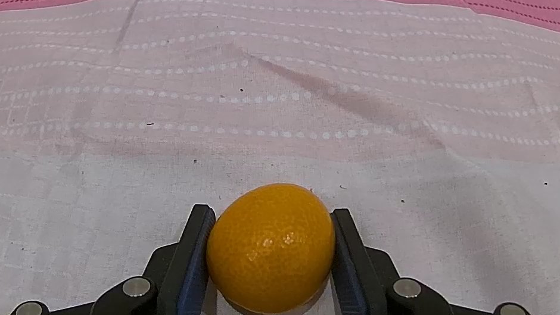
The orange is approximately 0.039 m in width.
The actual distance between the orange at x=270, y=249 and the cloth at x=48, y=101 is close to 0.138 m.
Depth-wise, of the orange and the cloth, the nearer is the orange.
